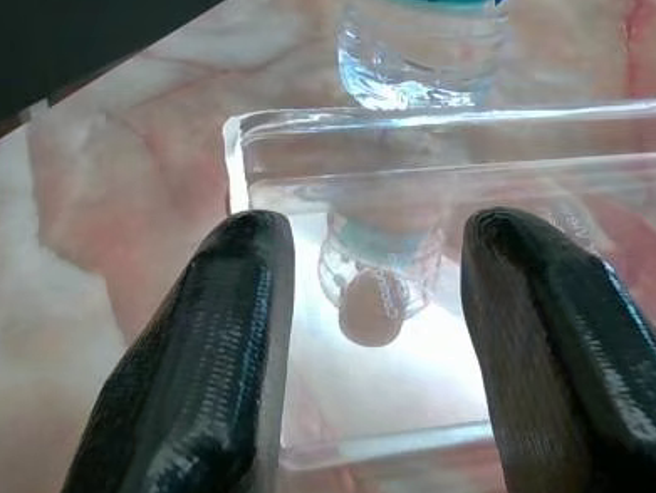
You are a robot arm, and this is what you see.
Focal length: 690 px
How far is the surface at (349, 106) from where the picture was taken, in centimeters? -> 22.3 cm.
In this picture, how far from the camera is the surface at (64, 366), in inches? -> 6.0 in.
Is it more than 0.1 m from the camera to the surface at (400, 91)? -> Yes.
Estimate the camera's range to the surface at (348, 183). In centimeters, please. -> 19.7 cm.
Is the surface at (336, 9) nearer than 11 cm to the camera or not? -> No.
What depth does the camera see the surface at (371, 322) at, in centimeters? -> 16.3 cm.
